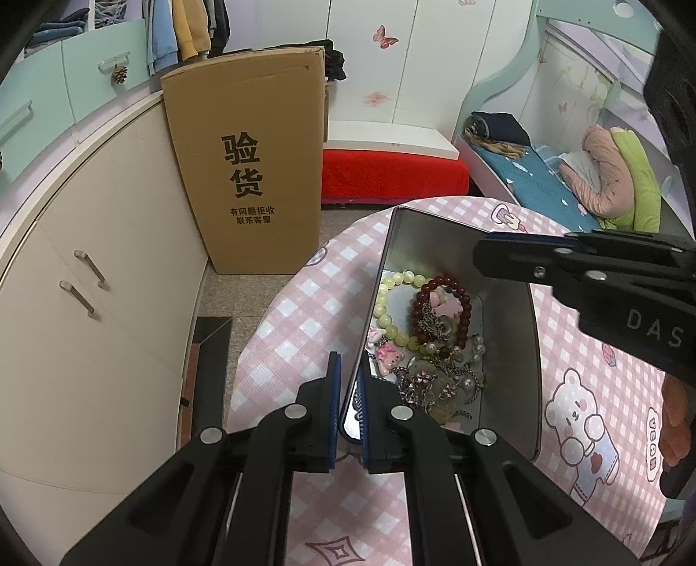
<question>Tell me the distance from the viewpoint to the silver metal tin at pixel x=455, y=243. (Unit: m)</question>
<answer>about 0.180 m</answer>
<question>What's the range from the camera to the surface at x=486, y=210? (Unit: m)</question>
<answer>about 0.300 m</answer>
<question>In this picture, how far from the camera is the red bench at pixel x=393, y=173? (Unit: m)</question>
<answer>about 1.168 m</answer>
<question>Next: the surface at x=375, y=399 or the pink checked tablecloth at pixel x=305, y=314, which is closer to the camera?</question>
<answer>the surface at x=375, y=399</answer>
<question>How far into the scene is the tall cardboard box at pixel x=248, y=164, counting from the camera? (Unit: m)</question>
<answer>about 0.708 m</answer>
